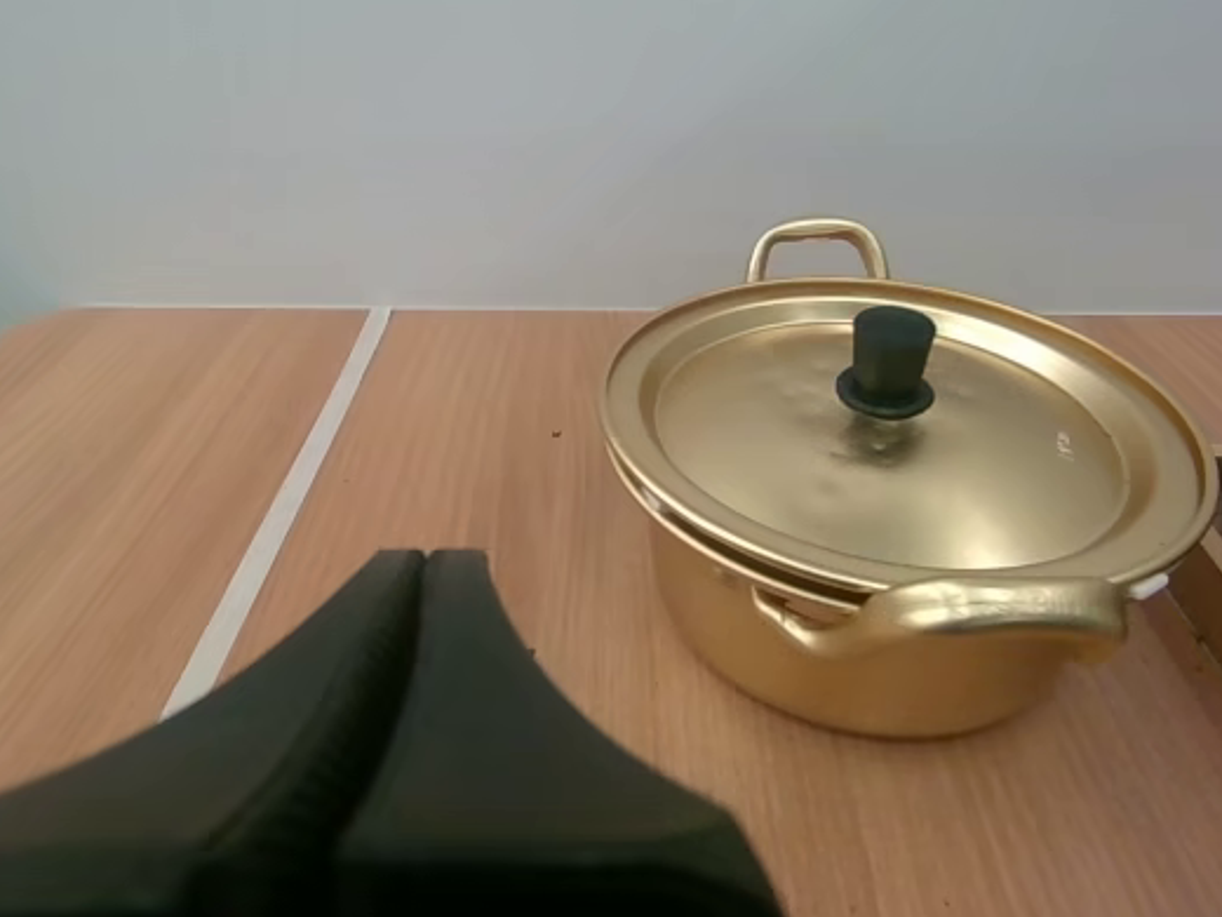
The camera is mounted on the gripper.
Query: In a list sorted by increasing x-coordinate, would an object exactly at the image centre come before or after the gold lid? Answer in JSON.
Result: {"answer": "before"}
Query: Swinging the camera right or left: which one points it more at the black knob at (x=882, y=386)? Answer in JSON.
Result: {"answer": "right"}
